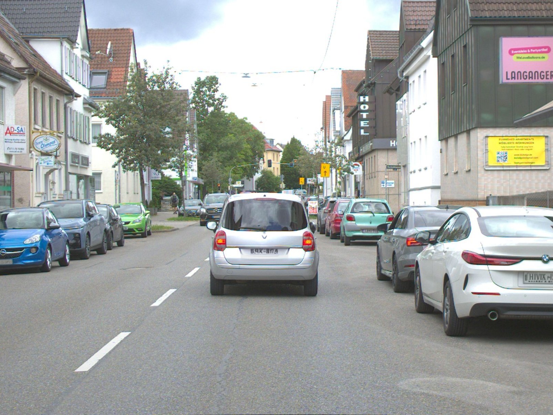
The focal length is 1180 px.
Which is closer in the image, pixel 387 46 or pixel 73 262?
pixel 73 262

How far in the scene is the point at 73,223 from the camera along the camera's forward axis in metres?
31.5

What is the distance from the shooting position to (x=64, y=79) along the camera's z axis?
4890 centimetres

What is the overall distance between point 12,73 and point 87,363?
99.2ft

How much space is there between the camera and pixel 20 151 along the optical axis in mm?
41357

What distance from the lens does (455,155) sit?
4427cm

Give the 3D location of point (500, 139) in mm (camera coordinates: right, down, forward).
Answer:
(7056, -2130, 37270)

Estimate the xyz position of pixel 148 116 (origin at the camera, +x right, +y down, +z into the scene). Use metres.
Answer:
(-5.97, -4.20, 55.21)

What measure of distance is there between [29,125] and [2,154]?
6617 millimetres

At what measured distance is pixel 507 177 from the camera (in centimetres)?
3731

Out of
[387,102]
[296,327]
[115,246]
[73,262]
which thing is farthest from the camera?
[387,102]

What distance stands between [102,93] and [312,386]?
5325 cm

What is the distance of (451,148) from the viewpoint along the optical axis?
1895 inches

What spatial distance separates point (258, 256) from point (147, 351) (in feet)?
18.9

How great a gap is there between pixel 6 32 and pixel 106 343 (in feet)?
116

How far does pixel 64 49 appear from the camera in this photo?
177 feet

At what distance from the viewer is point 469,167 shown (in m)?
41.9

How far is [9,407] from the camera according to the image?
28.5ft

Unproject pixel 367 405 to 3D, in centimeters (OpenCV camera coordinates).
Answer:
(68, 147, 882)

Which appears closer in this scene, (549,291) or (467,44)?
(549,291)

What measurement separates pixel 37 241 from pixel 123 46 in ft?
169

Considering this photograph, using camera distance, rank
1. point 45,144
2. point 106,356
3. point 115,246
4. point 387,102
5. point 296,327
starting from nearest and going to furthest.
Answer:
point 106,356
point 296,327
point 115,246
point 45,144
point 387,102

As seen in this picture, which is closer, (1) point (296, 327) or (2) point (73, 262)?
(1) point (296, 327)
